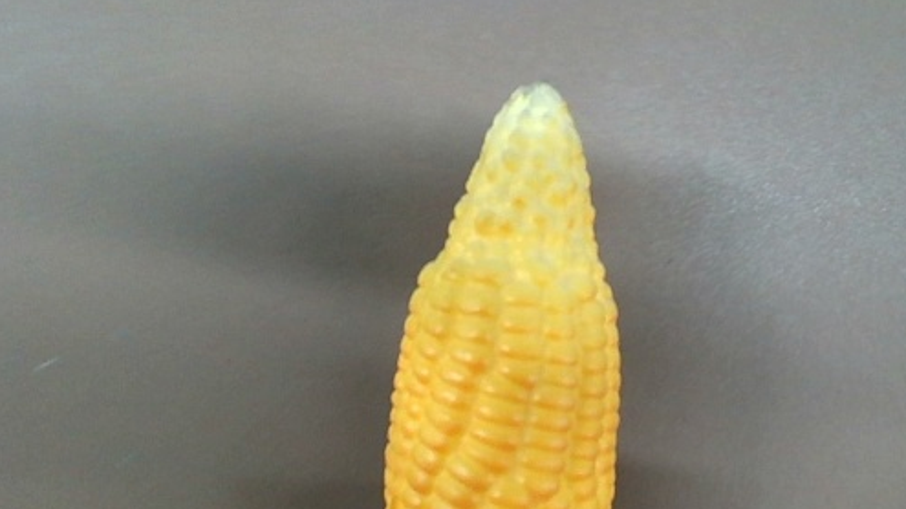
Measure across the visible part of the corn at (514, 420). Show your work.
Physical size ≈ 3.9 cm
Edge pixels: (392, 414), (615, 426)
Apparent size = √((615 − 392)² + (426 − 414)²) = 223 px
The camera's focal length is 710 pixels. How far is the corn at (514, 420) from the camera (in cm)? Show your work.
Distance from the camera = focal length × physical size ÷ apparent size = 710 × 3.9 ÷ 223 = 12.4 cm
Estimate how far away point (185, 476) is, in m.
0.196
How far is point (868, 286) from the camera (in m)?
0.174
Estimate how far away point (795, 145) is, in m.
0.170
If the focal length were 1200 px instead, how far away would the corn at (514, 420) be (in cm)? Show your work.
Distance from the camera = focal length × physical size ÷ apparent size = 1200 × 3.9 ÷ 223 = 21.0 cm
